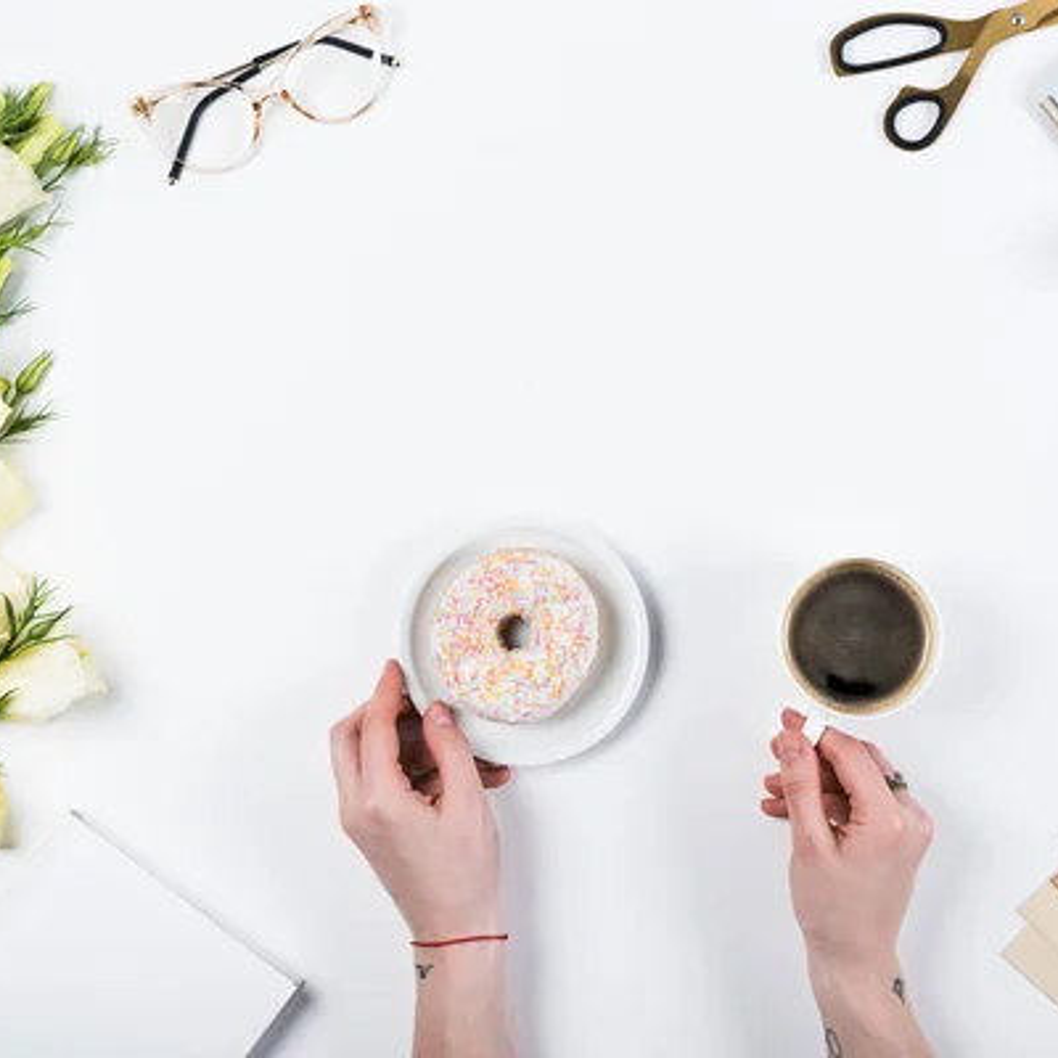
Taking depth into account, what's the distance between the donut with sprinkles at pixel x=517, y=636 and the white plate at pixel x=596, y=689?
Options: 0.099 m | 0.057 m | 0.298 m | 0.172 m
0.057 m

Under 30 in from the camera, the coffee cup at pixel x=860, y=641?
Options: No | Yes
No

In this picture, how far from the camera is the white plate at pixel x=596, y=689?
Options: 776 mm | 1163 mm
1163 mm

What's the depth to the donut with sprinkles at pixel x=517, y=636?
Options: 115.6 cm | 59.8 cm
115.6 cm

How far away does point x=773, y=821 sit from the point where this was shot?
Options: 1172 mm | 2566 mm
1172 mm

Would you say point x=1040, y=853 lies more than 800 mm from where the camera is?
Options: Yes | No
Yes

